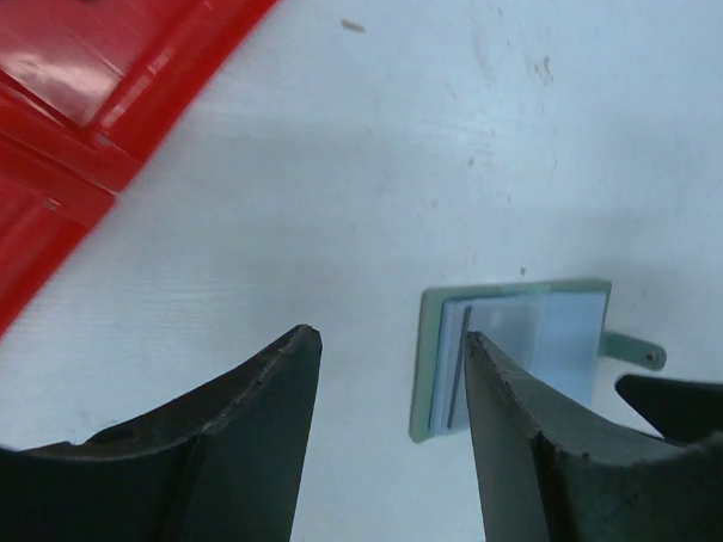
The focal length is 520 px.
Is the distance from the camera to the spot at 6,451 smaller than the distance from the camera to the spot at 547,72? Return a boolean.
True
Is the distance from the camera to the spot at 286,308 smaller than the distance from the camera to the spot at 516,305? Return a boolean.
True
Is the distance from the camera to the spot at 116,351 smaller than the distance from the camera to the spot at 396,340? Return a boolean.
True
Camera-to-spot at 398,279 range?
12.1 inches from the camera.
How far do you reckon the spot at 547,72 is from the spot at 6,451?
Straight line: 13.1 inches.
